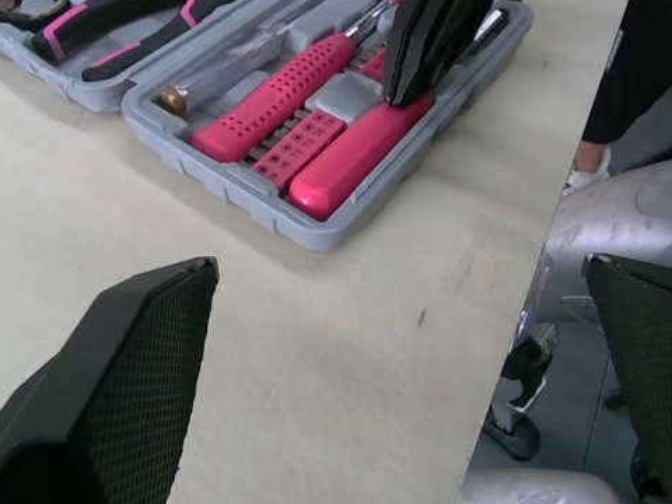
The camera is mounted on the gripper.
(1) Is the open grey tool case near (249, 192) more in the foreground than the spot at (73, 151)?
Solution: yes
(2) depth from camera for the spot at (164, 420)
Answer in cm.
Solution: 7.9 cm
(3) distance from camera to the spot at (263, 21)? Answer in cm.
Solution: 28.1 cm
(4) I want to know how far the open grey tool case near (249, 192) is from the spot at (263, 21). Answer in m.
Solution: 0.118 m
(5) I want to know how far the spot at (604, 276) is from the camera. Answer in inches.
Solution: 3.8 in
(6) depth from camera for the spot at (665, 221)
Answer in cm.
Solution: 33.6 cm
